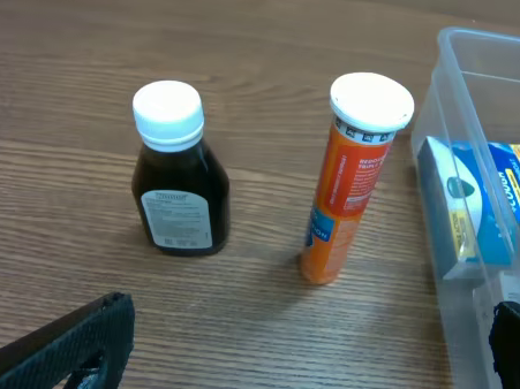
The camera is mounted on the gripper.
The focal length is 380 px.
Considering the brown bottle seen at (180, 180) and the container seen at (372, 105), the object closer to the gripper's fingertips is the container.
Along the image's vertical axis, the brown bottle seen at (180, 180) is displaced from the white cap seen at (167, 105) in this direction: down.
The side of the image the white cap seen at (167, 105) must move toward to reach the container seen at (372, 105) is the right.
